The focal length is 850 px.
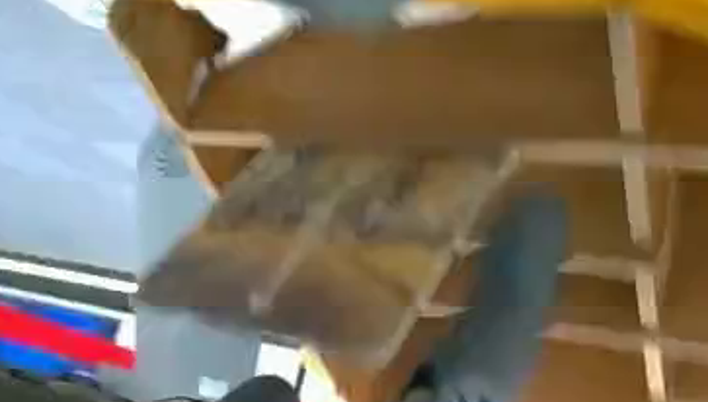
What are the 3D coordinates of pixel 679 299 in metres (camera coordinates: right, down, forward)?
(0.067, 0.020, 0.171)

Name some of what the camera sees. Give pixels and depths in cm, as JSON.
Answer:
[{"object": "card", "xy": [324, 246], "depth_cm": 14.3}]

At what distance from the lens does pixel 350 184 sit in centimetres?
15.5

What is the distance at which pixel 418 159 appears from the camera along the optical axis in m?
0.155

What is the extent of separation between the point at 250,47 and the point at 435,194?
0.198 ft

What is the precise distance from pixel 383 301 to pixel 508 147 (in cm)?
4.0

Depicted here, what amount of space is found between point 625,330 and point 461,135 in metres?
0.057

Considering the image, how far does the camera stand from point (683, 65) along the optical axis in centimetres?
13.8

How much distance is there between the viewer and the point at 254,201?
161 millimetres

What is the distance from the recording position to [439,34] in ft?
0.534

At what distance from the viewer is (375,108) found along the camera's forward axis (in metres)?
0.165

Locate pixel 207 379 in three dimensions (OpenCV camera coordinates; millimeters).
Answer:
(-224, 275, 1285)

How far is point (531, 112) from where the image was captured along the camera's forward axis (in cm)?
14.8

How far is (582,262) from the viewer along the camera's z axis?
0.159m

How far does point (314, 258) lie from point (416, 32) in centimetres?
5.2
